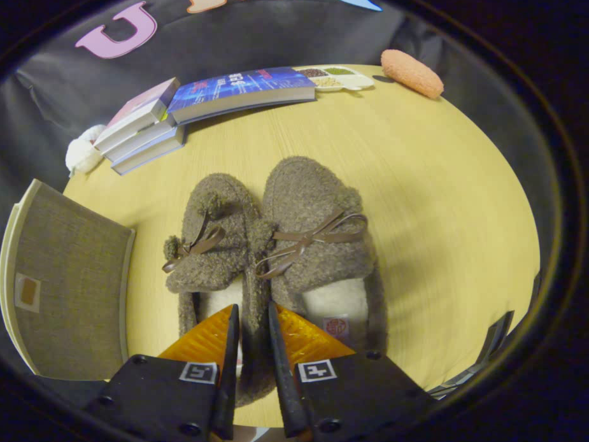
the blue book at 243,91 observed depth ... 0.280 m
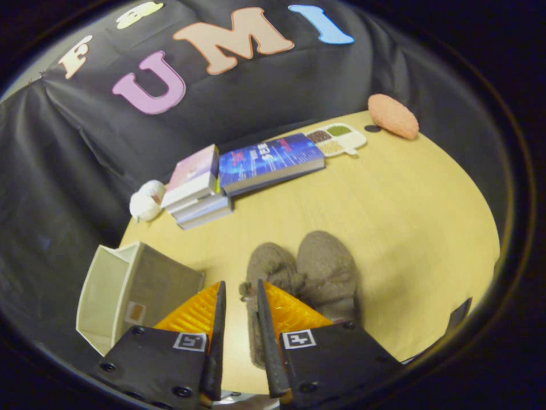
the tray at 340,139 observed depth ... 0.478 m
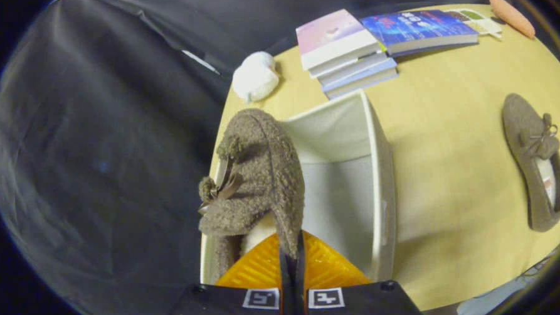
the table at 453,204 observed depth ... 0.211 m
